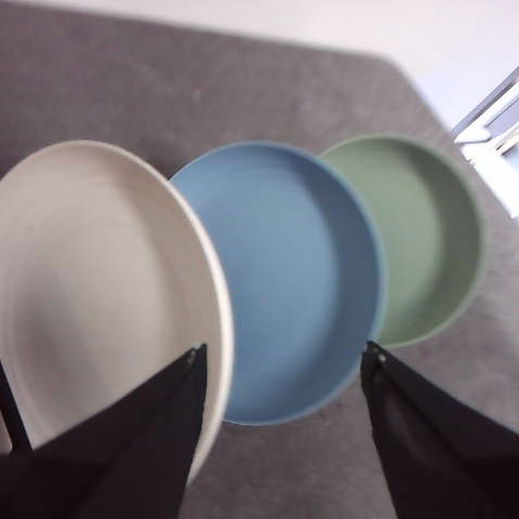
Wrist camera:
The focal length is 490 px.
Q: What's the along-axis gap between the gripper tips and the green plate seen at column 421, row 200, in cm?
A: 33.4
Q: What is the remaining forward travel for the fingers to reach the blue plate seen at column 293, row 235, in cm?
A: 23.3
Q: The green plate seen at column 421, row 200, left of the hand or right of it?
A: right
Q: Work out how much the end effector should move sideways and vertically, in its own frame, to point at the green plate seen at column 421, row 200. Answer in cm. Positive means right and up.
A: (12.6, -3.6)
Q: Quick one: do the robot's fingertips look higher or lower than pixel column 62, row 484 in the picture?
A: higher
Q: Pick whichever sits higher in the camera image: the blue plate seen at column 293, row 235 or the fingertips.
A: the blue plate seen at column 293, row 235
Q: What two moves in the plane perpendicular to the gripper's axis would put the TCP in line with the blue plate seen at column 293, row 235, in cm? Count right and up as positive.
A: (0.6, -3.8)
